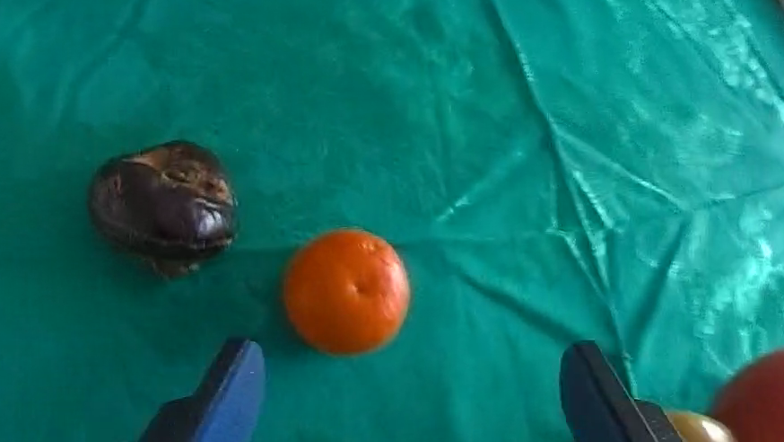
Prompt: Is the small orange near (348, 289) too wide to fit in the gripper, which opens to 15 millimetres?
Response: yes

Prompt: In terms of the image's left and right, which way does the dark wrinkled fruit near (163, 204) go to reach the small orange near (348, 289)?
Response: right

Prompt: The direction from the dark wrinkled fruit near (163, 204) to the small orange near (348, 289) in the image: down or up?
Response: down

